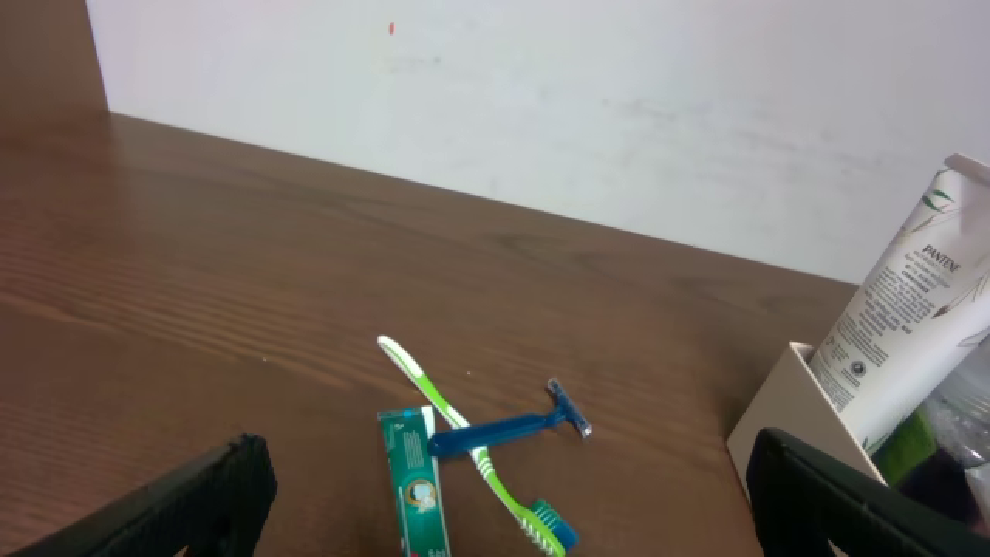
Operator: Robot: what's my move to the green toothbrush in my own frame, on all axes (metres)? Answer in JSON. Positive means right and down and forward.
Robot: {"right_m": 0.017, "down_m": 0.152, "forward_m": 0.108}
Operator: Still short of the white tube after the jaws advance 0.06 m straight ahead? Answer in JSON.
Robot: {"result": true}
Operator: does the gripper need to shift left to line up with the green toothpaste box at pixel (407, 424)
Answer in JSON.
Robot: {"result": true}
